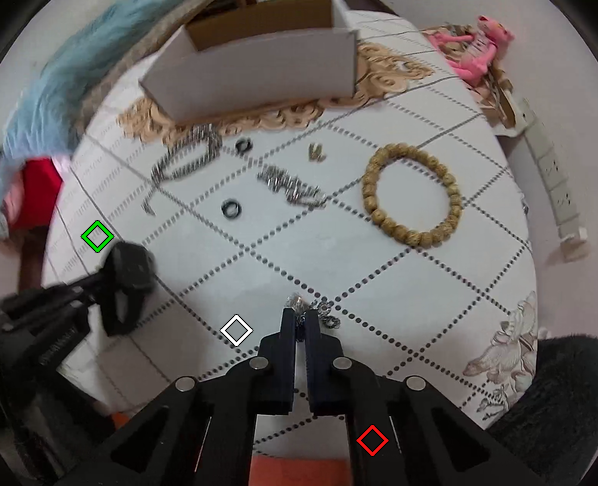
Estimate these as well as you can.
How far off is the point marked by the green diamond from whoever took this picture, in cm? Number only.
18.1
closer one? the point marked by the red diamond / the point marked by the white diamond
point marked by the red diamond
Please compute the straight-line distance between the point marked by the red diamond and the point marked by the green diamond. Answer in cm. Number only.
27.4
